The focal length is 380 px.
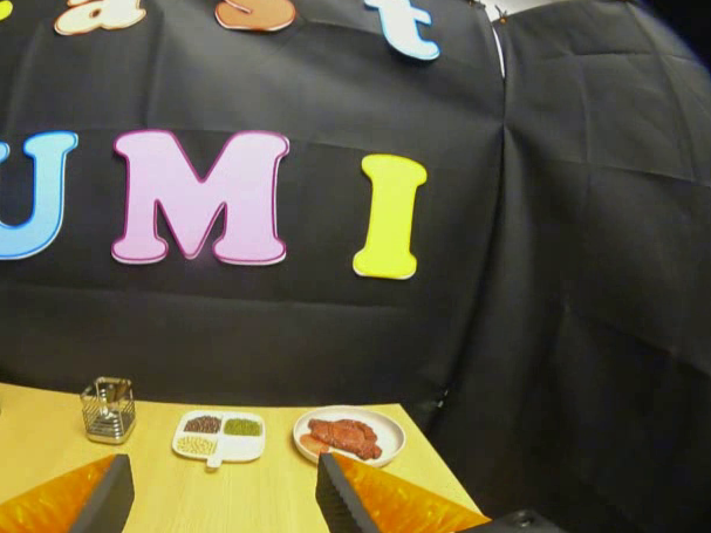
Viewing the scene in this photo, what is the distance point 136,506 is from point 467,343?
0.85 meters

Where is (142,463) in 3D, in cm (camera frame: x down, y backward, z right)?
(35.5, -45.5, -31.1)

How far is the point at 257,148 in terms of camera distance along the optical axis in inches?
29.62

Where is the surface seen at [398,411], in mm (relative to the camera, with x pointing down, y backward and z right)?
(332, -739, 105)

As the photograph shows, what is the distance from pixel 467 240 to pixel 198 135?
67.9cm

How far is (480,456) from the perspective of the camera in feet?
2.84

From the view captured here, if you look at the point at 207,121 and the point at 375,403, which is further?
the point at 375,403

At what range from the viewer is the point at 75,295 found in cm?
65.2

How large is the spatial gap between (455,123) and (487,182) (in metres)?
0.19

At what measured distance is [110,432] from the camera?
485 millimetres

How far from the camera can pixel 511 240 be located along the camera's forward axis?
92.6cm

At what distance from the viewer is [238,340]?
77.1 cm

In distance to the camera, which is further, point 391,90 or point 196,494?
point 391,90

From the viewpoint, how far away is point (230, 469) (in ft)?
1.62

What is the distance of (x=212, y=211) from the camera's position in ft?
2.40

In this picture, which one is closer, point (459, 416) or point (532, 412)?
point (532, 412)

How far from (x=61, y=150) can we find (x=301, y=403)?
0.86 meters

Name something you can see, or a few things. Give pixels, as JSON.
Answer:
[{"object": "small wire holder", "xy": [108, 411]}]
